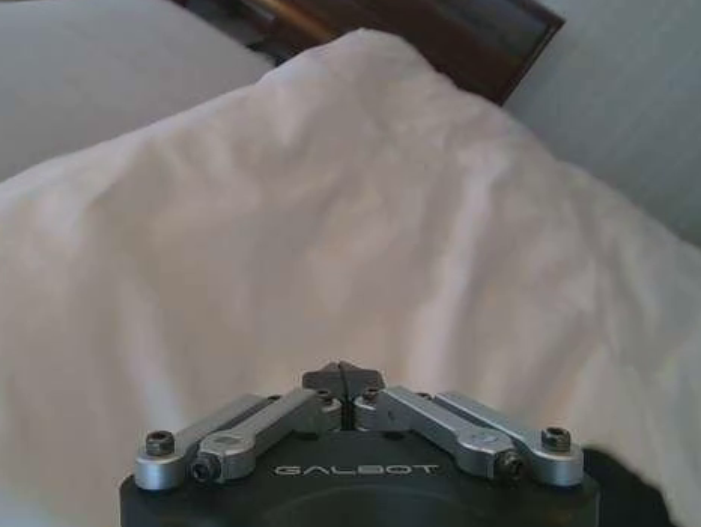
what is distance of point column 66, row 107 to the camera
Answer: 745 millimeters
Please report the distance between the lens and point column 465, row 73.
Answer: 2732 millimeters
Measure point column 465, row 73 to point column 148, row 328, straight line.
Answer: 2697 millimeters
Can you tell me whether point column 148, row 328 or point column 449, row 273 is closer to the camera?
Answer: point column 148, row 328
